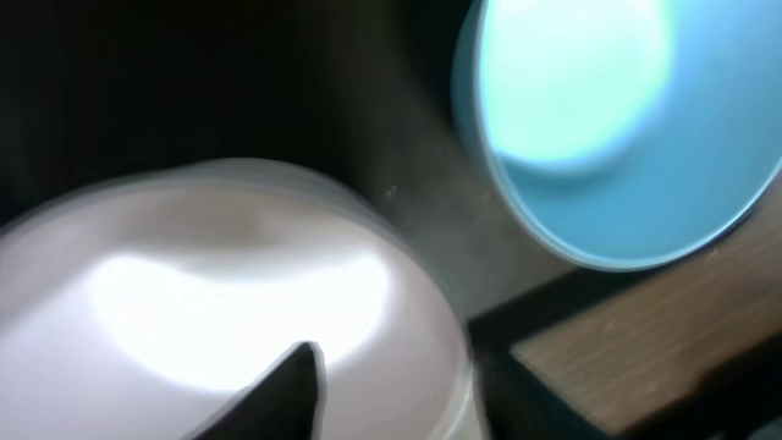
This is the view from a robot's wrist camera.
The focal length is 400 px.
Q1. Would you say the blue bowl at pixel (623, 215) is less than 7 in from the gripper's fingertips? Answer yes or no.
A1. Yes.

